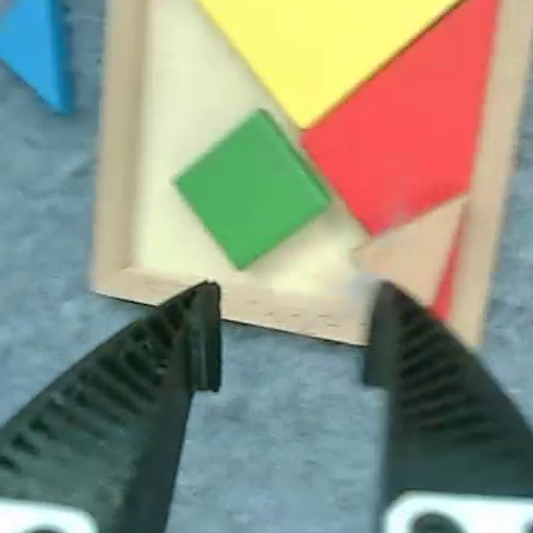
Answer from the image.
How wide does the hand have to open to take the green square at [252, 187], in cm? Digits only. 3.7
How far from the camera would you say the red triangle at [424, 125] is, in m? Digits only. 0.183
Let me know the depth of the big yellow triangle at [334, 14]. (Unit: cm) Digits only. 18.4
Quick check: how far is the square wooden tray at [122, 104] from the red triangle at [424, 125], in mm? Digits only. 91
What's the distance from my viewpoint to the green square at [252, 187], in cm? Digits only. 19.7
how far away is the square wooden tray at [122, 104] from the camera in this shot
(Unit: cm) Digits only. 20.8
